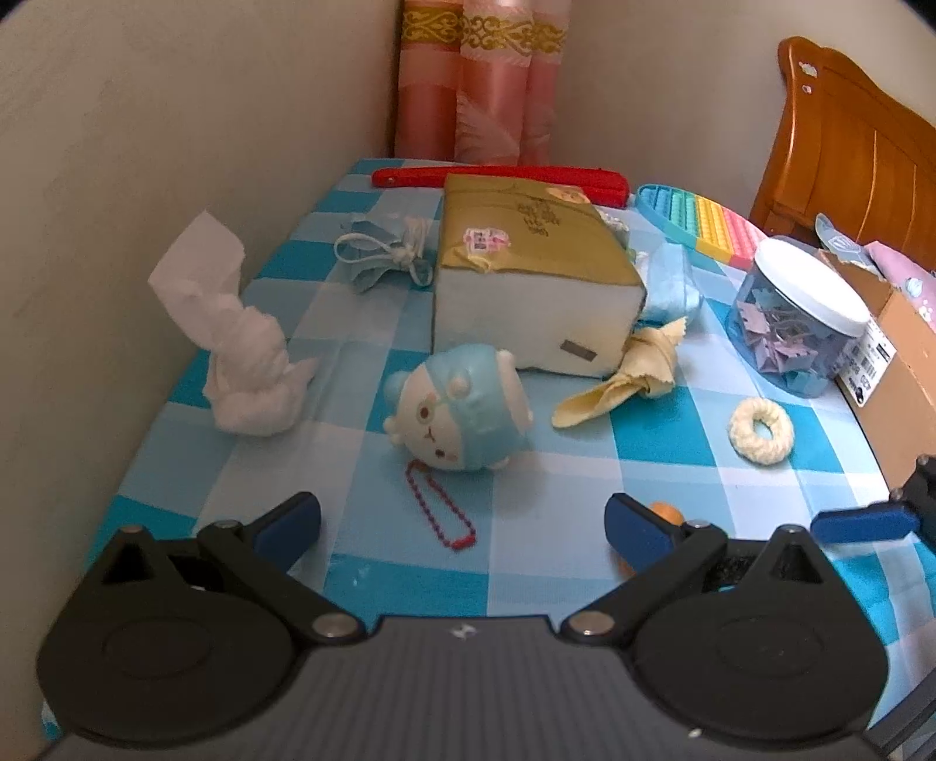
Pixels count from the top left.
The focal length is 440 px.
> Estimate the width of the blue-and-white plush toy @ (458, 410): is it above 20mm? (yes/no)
yes
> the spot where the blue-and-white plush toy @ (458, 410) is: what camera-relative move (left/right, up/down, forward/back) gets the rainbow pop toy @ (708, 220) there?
left by 293mm, down by 213mm, back by 288mm
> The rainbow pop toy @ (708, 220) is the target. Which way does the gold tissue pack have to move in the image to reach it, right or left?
right
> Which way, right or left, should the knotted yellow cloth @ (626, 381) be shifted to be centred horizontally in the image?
left
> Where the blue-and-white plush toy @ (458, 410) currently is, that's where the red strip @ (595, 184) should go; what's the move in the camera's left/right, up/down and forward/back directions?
left by 145mm, down by 233mm, back by 277mm
